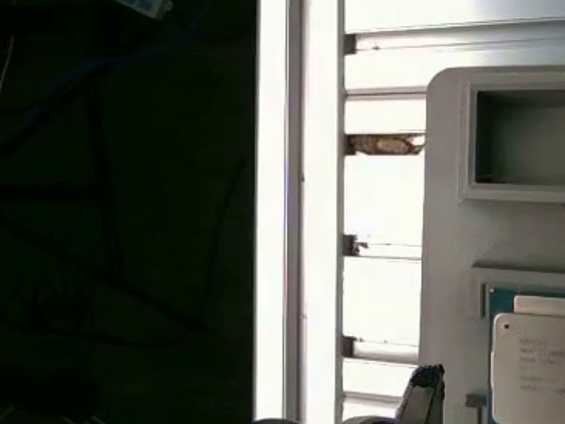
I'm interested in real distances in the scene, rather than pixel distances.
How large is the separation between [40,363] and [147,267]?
317mm

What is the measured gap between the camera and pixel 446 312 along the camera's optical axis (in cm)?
18.4

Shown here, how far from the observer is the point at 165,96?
1.010m

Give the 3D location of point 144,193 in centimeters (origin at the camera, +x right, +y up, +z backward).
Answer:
(-23.2, 3.2, -103.8)

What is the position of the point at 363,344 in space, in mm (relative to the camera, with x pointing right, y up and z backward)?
(27, -44, -208)

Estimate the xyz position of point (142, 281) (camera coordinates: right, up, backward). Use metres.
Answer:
(-0.235, -0.116, -1.050)

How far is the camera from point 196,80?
38.99 inches

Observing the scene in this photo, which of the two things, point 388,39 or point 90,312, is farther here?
point 90,312

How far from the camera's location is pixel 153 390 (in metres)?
1.066

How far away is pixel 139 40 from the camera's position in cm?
102.1

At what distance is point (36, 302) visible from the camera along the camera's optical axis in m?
1.159

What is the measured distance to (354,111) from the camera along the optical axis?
20.2 centimetres

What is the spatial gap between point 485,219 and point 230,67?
2.750ft

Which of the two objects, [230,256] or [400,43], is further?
[230,256]

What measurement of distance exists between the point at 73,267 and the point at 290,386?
979 mm

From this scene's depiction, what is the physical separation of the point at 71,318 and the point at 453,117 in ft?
3.486

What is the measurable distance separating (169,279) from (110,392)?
0.246 m

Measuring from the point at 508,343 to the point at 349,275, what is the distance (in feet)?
0.182

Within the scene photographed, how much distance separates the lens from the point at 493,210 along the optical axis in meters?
0.176

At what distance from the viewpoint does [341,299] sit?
0.680 feet
